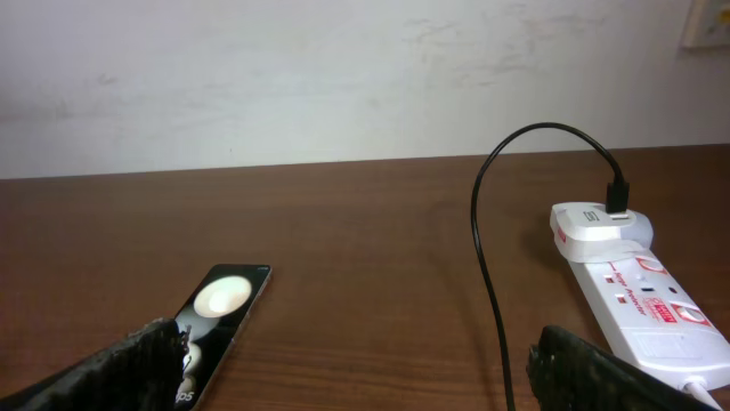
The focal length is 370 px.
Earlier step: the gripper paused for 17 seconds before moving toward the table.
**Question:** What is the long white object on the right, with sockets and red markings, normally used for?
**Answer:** It is used to supply mains power to several plugged-in devices.

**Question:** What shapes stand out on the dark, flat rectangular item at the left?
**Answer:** It has pale, rounded circle shapes on its dark face.

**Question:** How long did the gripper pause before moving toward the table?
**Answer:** It paused for 17 seconds.

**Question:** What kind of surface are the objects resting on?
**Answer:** A brown wooden tabletop

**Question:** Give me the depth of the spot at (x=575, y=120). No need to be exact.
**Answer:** 56 cm

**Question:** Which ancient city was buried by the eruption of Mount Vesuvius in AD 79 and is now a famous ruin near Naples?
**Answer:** Pompeii

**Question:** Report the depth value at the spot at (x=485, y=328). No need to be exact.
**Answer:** 30 cm

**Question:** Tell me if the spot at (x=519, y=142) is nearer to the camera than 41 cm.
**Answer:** no

